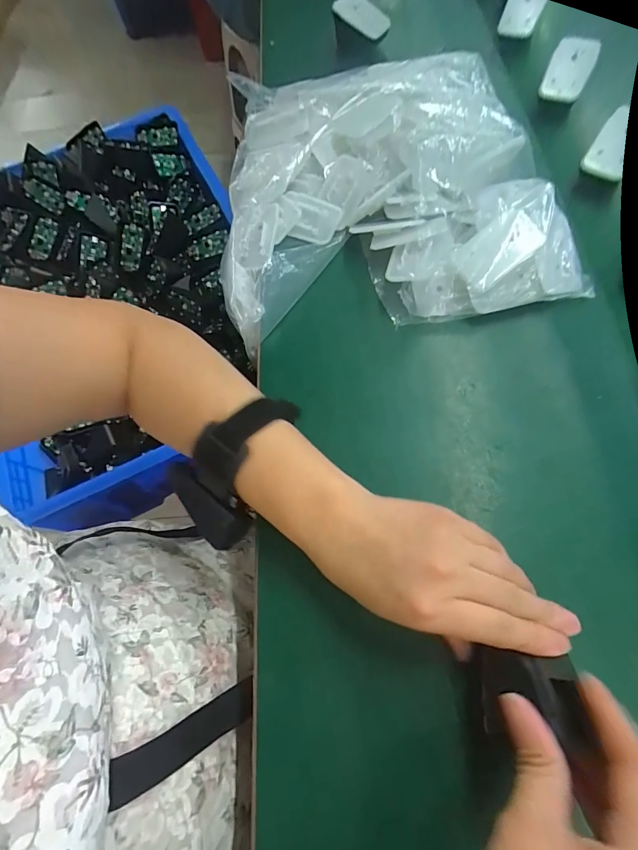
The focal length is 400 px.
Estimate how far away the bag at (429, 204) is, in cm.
36.7
